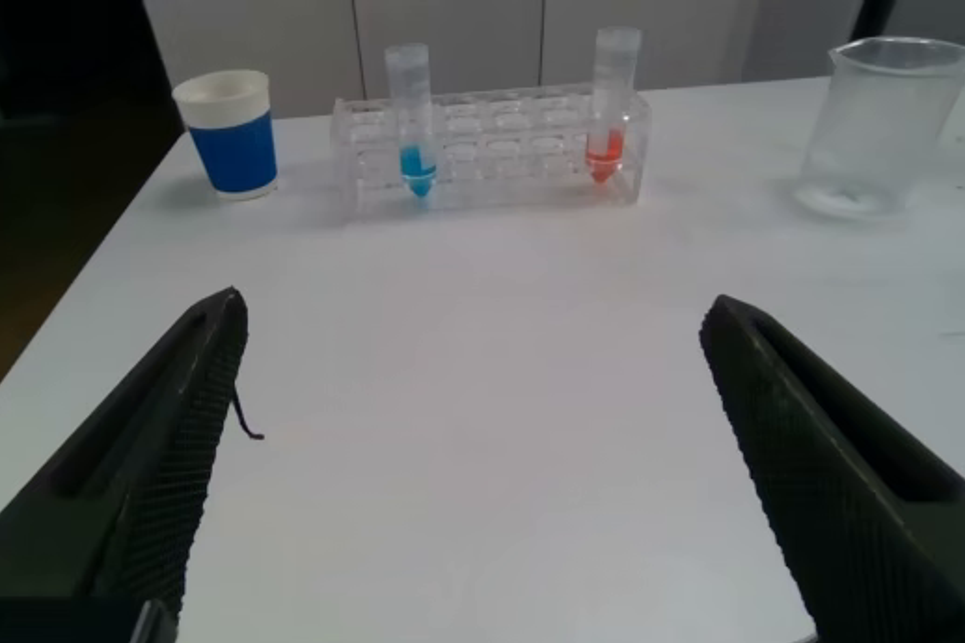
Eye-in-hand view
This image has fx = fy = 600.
1. If I'm looking into the lens and want the blue-and-white paper cup moved next to the test tube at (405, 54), do I move it to my right or left?
Left
2. If someone pokes the left side of the blue-and-white paper cup from the camera's perspective, does it slide closer or farther with respect to the test tube?
Closer
